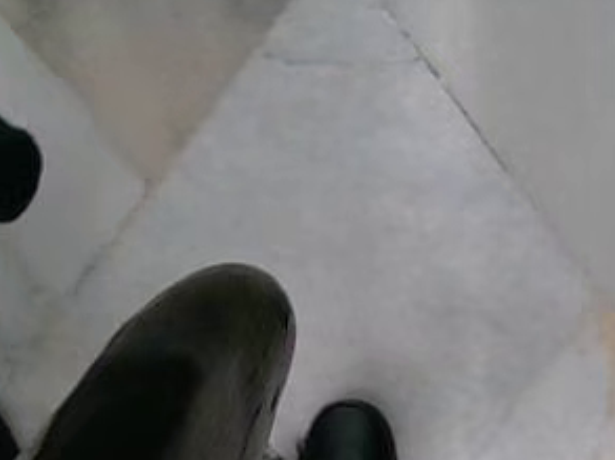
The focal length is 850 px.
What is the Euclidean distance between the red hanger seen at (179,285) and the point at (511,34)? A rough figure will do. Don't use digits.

not in this picture

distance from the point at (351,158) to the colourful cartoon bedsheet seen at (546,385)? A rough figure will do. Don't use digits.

no colourful cartoon bedsheet visible

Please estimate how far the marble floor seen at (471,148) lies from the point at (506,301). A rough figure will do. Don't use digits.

twelve centimetres

